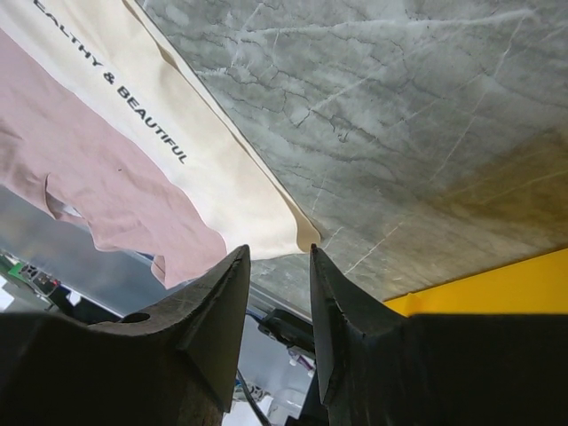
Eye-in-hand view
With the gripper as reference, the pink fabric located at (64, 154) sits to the left.
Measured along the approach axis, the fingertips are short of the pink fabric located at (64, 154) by 0.119 m.
